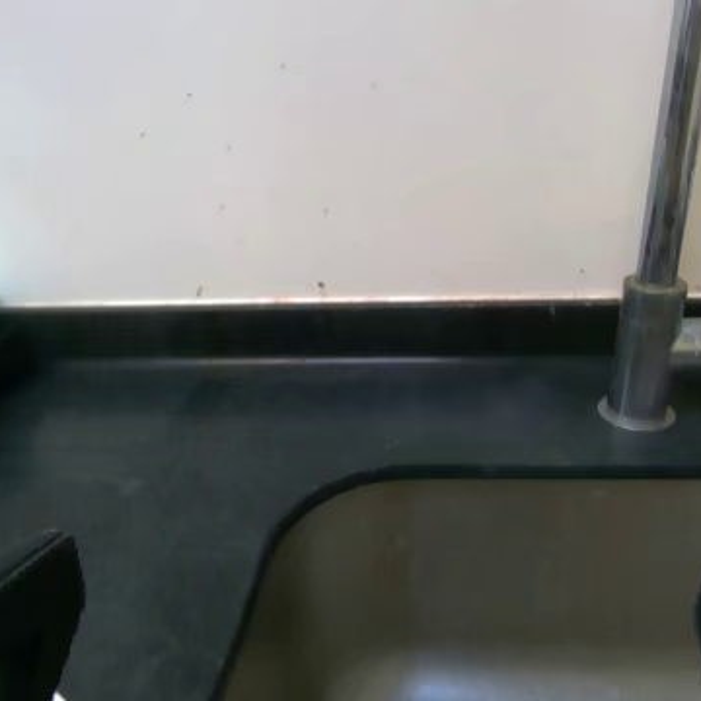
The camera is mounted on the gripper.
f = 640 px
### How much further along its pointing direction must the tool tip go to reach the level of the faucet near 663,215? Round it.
Only counting the approach direction, the faucet near 663,215 is forward of the fingertip plane by 0.28 meters.

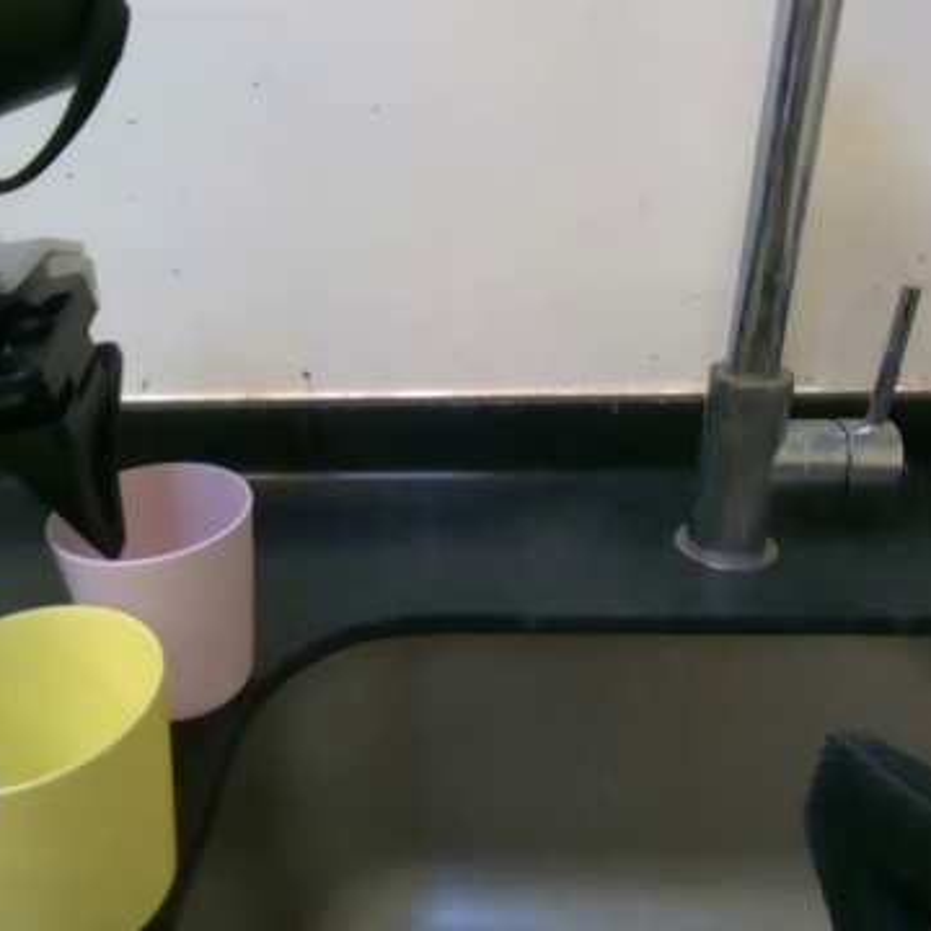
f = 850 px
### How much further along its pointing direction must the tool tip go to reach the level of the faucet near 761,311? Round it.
Only counting the approach direction, the faucet near 761,311 is forward of the fingertip plane by 0.28 meters.

